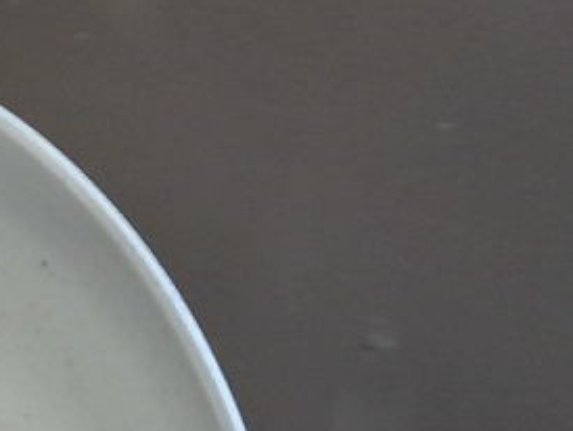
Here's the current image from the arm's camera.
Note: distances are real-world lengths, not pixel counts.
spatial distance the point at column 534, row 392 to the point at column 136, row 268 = 8.1 cm.
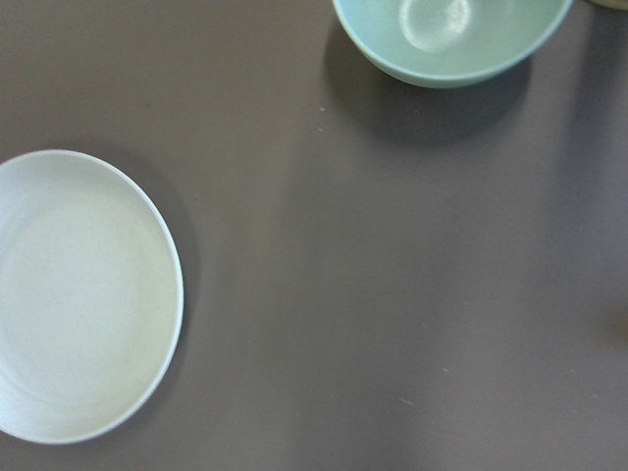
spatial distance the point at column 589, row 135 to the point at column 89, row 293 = 35.5 cm.
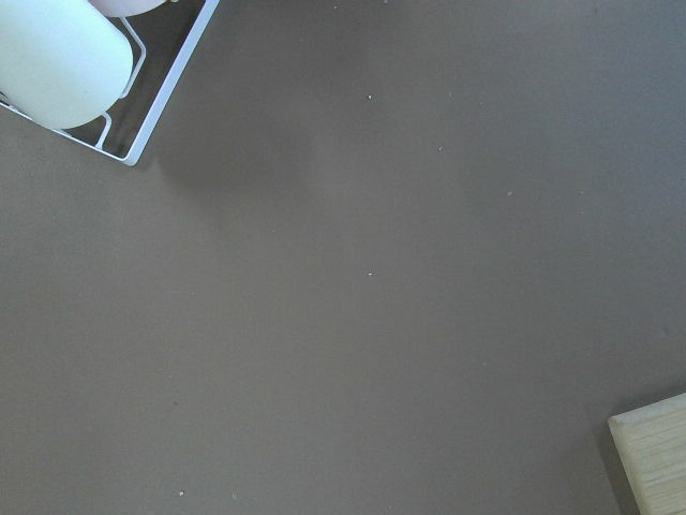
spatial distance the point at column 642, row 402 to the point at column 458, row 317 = 13.7 cm.
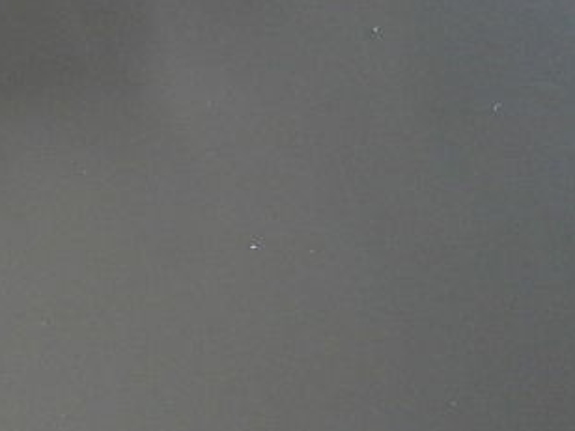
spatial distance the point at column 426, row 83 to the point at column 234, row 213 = 9.8 cm.
